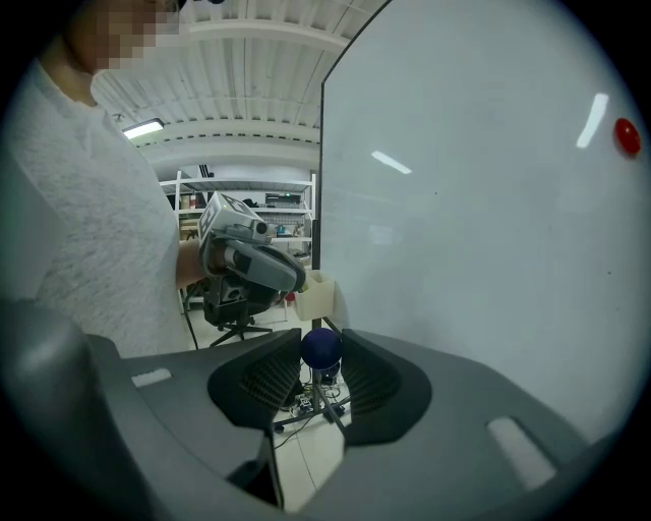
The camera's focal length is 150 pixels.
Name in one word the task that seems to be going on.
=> Grasping
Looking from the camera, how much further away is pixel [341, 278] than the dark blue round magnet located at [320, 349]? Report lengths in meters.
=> 0.288m
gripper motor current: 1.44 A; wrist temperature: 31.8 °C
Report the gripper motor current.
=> The gripper motor current is 1.44 A.
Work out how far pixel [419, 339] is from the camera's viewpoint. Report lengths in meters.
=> 0.194m
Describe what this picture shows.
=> A wide-angle view from a gripper shows a dark blue round object between its black fingers, a whiteboard with a red round item on the right, and a person in a white shirt holding a similar-looking device on the left.
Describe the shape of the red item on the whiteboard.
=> Round, like a disc
